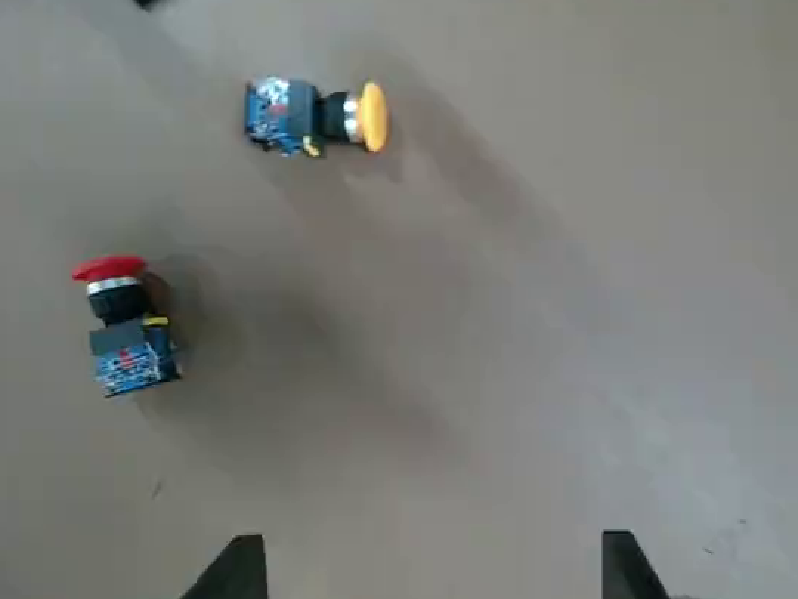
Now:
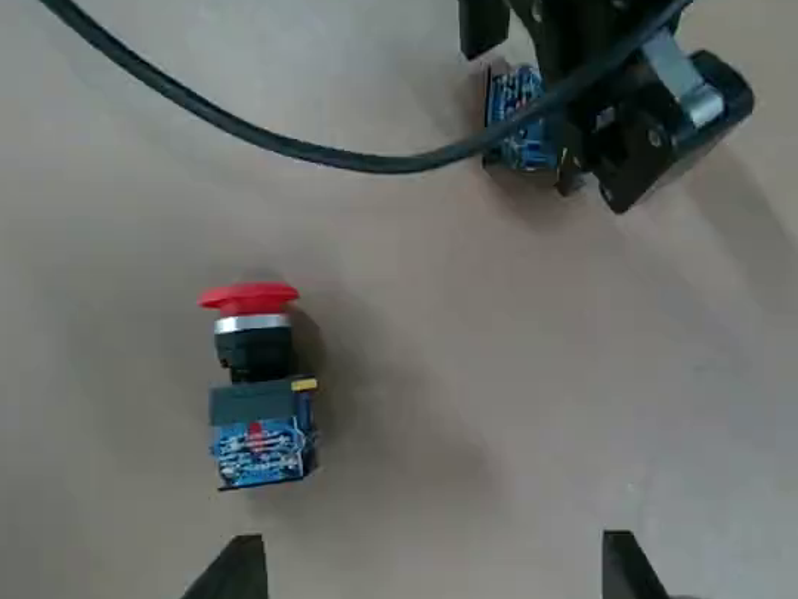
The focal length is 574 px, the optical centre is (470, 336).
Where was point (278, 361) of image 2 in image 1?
[135, 305]
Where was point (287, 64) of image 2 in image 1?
[112, 93]
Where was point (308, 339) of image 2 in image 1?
[158, 288]
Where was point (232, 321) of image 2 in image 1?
[96, 285]
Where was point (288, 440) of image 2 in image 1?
[146, 358]
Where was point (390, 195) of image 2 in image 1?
[203, 180]
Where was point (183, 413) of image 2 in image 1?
[83, 354]
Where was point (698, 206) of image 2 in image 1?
[428, 151]
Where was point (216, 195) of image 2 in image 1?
[79, 199]
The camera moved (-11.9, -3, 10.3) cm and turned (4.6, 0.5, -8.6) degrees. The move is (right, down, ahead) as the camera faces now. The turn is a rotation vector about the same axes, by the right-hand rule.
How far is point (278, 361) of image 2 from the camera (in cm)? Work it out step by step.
Match in image 1: (135, 305)
Lens distortion: small
Without the rotation = (135, 305) rotated by (-4.6, -0.5, 8.6) degrees = (135, 301)
Parallax in x = 135 - 278 = -143 px
Pixels from centre = 135 - 470 = -335 px
Depth = (focal length * move right - pixels from centre * move ahead) / parallax = (574 * (-11.9) - (-335) * 10.3) / (-143) = (-6830.6 - (-3450.5)) / (-143) = -3380.1 / (-143) = 23.6 cm
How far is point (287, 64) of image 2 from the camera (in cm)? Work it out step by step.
Match in image 1: (112, 93)
Lens distortion: small
Without the rotation = (112, 93) rotated by (-4.6, -0.5, 8.6) degrees = (153, 95)
Parallax in x = 153 - 287 = -134 px
Pixels from centre = 153 - 470 = -317 px
Depth = (focal length * move right - pixels from centre * move ahead) / parallax = (574 * (-11.9) - (-317) * 10.3) / (-134) = (-6830.6 - (-3265.1)) / (-134) = -3565.5 / (-134) = 26.6 cm
